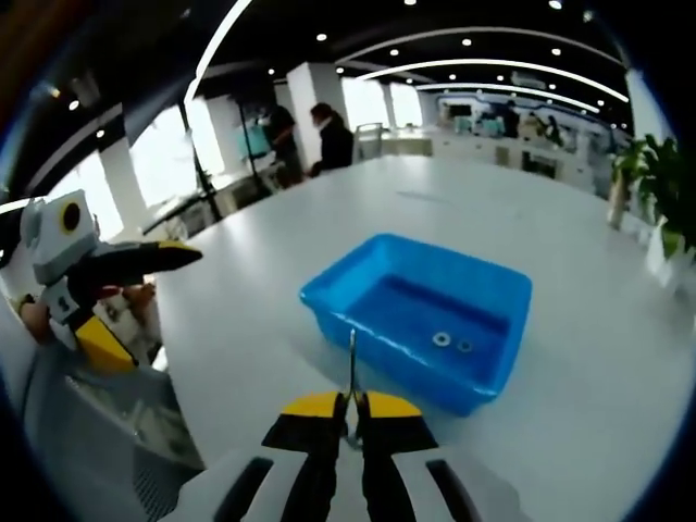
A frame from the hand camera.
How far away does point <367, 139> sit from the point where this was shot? 155.0 centimeters
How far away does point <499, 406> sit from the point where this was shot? 12.8 centimeters
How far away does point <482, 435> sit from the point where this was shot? 11.5 centimeters
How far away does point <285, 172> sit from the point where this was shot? 226.9 centimeters
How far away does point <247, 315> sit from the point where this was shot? 26.3 centimeters
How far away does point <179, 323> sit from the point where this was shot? 27.0 centimeters
